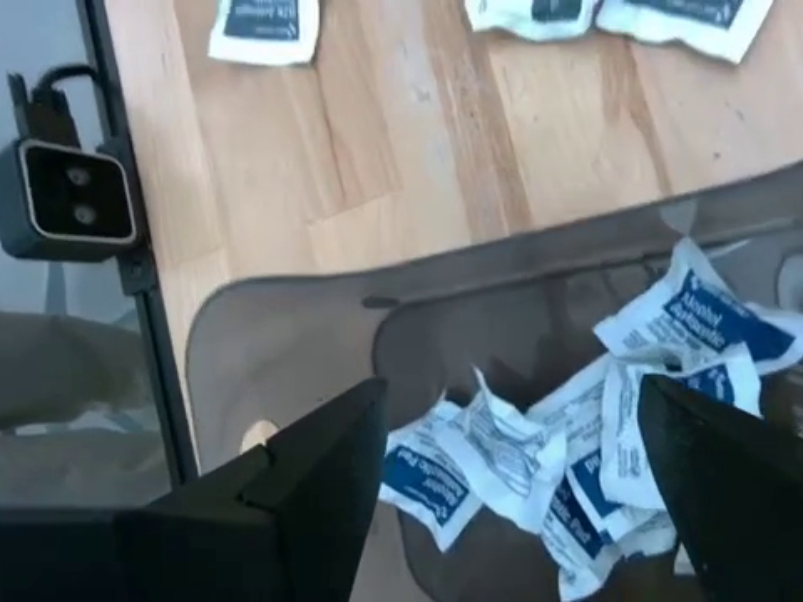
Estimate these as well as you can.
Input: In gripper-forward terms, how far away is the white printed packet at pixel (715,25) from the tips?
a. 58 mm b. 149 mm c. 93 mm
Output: c.
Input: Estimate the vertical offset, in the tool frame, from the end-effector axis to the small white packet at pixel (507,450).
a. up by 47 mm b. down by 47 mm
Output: b.
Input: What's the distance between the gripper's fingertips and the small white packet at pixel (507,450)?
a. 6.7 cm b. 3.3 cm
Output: a.
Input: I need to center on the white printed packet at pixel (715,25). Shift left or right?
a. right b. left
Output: a.
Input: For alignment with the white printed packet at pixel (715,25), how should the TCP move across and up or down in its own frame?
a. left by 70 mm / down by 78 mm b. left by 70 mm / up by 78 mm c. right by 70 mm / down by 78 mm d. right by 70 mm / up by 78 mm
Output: d.
